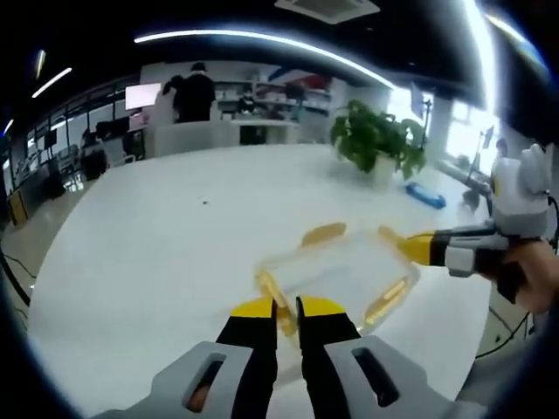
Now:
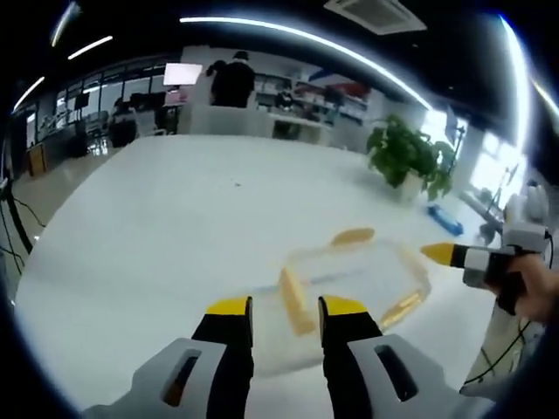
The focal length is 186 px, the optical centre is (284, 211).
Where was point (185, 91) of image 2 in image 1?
[147, 112]
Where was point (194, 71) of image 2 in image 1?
[153, 90]
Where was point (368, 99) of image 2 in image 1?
[330, 88]
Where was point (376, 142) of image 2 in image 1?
[341, 131]
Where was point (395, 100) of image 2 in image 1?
[357, 86]
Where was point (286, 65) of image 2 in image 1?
[244, 69]
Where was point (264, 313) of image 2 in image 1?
hidden
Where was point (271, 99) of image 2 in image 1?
[233, 105]
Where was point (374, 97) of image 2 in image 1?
[336, 86]
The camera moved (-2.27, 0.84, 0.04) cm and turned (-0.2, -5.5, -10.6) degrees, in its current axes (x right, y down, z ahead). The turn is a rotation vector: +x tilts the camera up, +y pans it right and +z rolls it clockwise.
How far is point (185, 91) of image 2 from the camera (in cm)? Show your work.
In image 1: (147, 112)
Lens distortion: too large to triangulate
Estimated depth ≈ 169.8 cm
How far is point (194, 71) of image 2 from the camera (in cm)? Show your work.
In image 1: (153, 90)
Lens distortion: too large to triangulate
Estimated depth ≈ 160.2 cm
